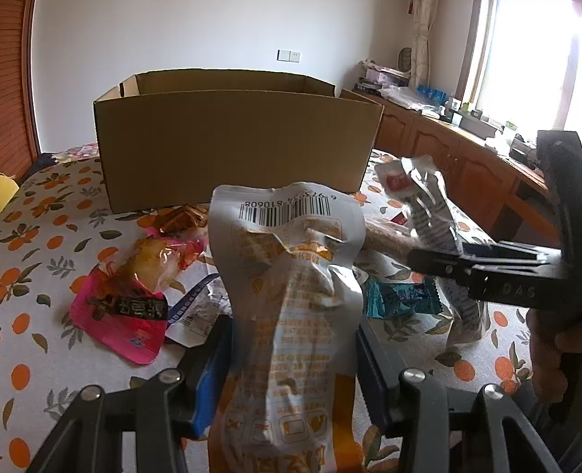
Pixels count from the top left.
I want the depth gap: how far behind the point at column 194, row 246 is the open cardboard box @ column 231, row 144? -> Roughly 4.5 centimetres.
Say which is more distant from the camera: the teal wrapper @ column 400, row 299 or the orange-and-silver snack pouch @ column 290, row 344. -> The teal wrapper.
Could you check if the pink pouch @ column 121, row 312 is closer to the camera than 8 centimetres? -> No
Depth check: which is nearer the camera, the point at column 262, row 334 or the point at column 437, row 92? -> The point at column 262, row 334 is the nearer one.
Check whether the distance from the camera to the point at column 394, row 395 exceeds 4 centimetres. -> Yes
